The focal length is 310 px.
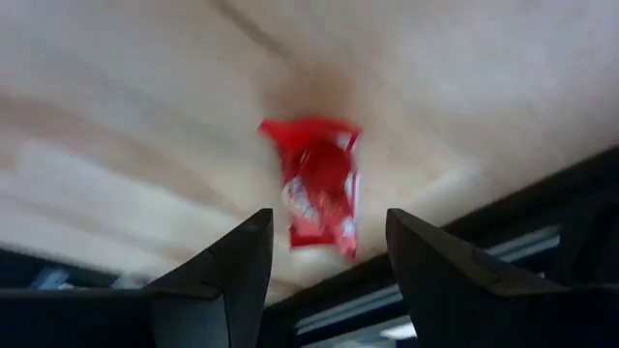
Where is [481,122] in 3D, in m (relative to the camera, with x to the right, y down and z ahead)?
(0.063, -0.018, 0.114)

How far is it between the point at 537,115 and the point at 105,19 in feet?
0.464

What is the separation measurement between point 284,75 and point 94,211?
12.5cm

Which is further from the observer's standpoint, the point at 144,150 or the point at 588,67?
the point at 144,150

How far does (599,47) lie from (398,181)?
7.7cm

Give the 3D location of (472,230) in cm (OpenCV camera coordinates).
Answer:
(8.3, 2.9, 15.9)

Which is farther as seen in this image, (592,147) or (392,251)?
(592,147)

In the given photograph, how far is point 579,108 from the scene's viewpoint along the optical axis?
0.110 meters

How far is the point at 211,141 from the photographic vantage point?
120 millimetres

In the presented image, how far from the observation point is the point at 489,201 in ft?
0.499

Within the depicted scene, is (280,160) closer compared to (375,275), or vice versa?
(280,160)

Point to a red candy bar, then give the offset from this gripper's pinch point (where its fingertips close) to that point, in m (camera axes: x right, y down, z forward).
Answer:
(320, 194), offset (-0.006, -0.011, 0.002)

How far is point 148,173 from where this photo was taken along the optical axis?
0.439ft

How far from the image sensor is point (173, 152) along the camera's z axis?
124 millimetres

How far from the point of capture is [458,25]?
8.7cm

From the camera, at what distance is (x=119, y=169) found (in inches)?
5.20

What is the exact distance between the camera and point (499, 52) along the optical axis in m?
0.094

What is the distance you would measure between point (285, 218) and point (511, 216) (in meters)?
0.108
